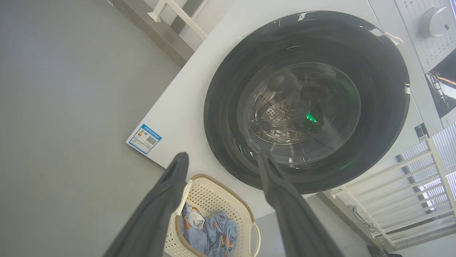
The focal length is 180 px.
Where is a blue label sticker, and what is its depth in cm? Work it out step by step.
Location: (146, 138)
Edge pixels: (136, 133), (153, 146)
Apparent size = √((153 − 136)² + (146 − 133)²) = 21 px
Physical size ≈ 6.3 cm
Depth = focal length × physical size / apparent size = 180 × 6.3 / 21 = 54.0 cm
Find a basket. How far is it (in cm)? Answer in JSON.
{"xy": [208, 195], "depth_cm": 59.4}
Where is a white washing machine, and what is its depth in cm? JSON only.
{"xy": [314, 80], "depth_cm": 41.7}
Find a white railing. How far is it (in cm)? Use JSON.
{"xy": [154, 14], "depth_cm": 98.2}
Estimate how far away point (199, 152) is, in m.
0.534
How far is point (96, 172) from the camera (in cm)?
45.7
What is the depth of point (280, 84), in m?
0.430
